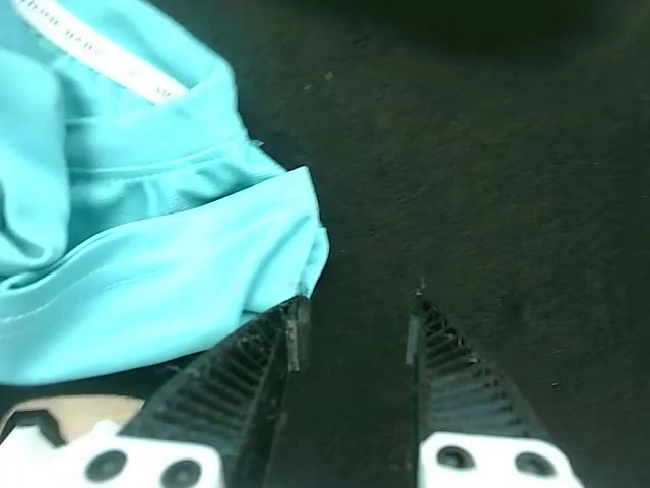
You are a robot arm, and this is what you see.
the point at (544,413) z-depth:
240 mm
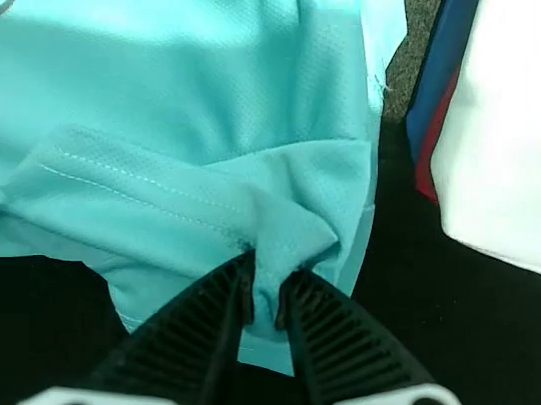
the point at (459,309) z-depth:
233 mm
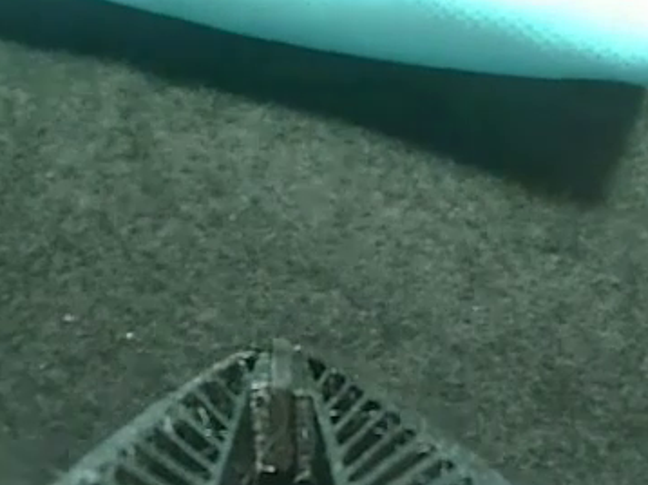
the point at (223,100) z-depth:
149 mm
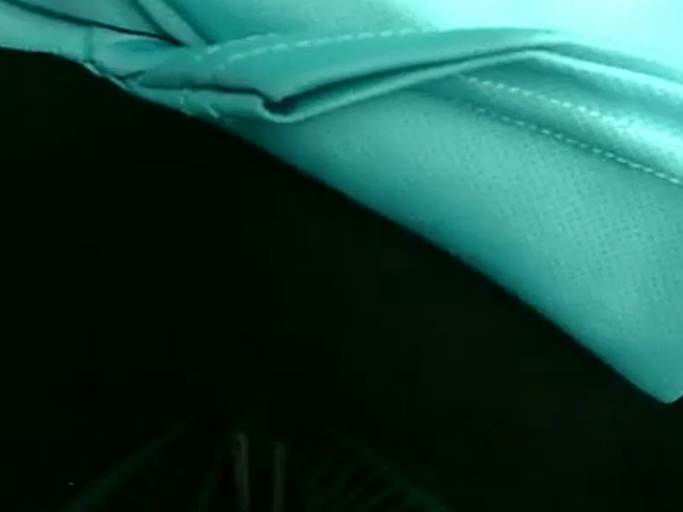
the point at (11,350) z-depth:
189 mm
